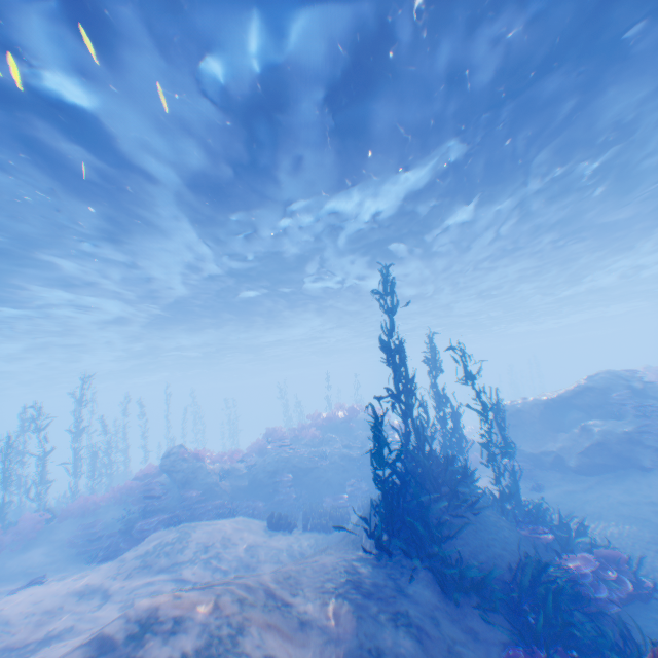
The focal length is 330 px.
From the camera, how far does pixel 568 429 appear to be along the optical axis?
15.8 meters

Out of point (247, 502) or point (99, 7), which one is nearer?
point (99, 7)

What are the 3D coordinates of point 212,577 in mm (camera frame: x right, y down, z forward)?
(-3092, 6580, 8719)

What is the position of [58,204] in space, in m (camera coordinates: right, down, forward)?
(-9.39, -4.33, 11.41)

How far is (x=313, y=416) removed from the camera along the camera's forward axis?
897 inches

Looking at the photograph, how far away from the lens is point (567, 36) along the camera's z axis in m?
7.93

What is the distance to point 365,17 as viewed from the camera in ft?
23.0

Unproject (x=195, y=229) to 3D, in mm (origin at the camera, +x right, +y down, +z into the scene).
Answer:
(-5672, -4227, 14016)

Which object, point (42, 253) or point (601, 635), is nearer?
point (601, 635)

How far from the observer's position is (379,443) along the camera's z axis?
7766mm

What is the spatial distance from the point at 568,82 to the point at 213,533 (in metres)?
16.9

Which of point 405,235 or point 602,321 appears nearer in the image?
point 405,235

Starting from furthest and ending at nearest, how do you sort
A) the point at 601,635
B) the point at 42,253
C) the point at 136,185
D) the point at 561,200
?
the point at 561,200 → the point at 42,253 → the point at 136,185 → the point at 601,635

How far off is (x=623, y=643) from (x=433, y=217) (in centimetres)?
1453

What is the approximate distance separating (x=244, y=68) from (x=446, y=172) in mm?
7928

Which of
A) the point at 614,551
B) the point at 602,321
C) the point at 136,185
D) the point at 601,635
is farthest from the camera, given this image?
the point at 602,321

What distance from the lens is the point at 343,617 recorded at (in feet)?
16.0

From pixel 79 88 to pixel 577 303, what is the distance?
48.3 metres

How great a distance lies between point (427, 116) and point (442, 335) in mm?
44342

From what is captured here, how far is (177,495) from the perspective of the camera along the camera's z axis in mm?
15797

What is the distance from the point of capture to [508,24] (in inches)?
295

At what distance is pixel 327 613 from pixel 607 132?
16.0 m

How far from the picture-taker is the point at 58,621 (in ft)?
24.7
